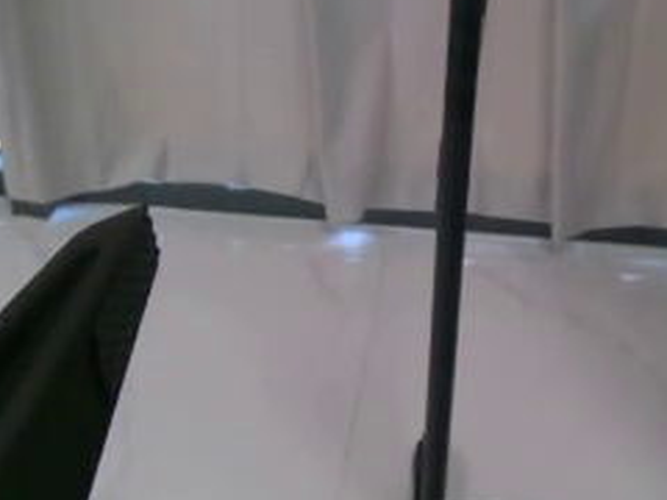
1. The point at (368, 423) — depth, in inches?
47.6
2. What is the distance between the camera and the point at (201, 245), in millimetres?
1577
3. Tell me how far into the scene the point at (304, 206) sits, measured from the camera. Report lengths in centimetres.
166.4
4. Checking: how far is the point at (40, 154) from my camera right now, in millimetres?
1618
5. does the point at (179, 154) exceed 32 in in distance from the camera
Yep
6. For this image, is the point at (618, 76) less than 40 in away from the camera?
Nope
